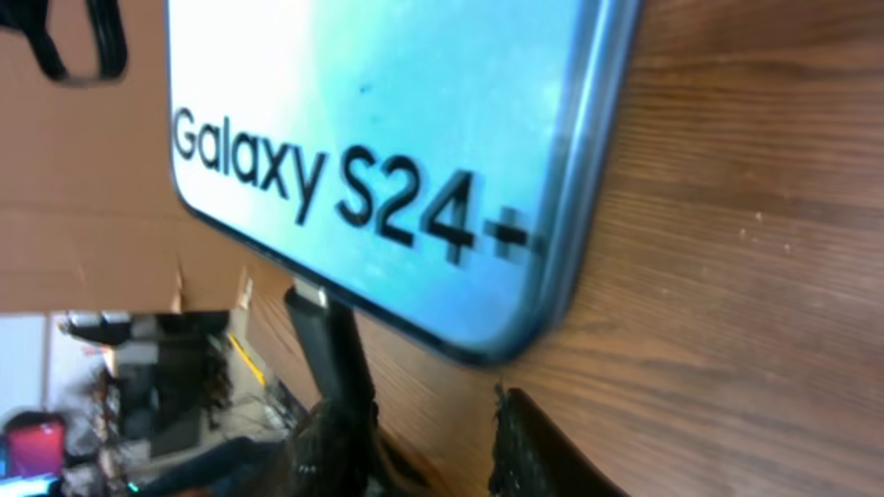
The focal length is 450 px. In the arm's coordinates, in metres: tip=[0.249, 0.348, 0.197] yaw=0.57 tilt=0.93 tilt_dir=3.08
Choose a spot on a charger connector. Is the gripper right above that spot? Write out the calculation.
Charger connector: at (316, 311)
Spot straight below the gripper: (728, 330)
Gap right in the picture ~ 0.008 m (measured in the arm's xy plane; from this camera angle, the point appears left of the landing spot)
Gap up in the picture ~ 0.024 m
Picture right, in the arm's axes = (cos(yaw), sin(yaw)) = (cos(0.57), sin(0.57)) = (0.842, 0.540)
Picture up, in the arm's axes = (-sin(yaw), cos(yaw)) = (-0.540, 0.842)
Move = gap right * picture right + gap up * picture up = 0.008 * (0.842, 0.540) + 0.024 * (-0.540, 0.842) = (-0.006, 0.025) m
New position = tip + move = (0.249, 0.348) + (-0.006, 0.025) = (0.243, 0.373) m
Length of the move = sqrt((-0.006)**2 + 0.025**2) = 0.026 m
Lined up (within 0.02 m)? 0.026 >= 0.02, so no
